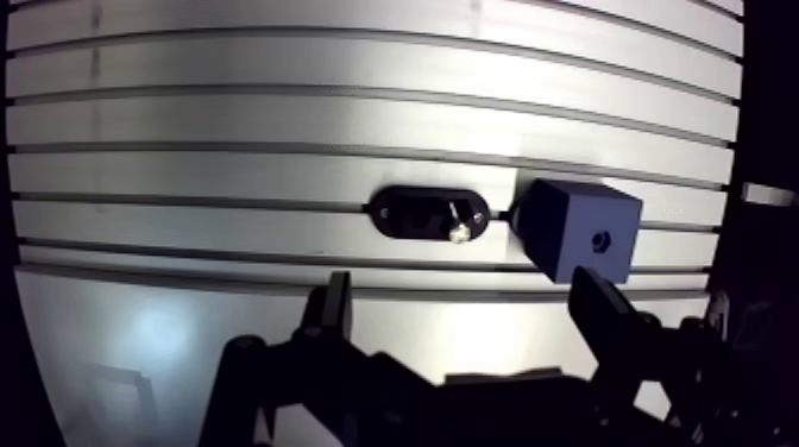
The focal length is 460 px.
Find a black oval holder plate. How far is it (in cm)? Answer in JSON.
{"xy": [409, 209], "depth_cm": 38.7}
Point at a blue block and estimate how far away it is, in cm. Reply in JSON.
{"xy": [576, 219], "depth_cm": 34.0}
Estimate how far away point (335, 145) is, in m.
0.387
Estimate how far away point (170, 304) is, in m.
0.401
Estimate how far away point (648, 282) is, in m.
0.440
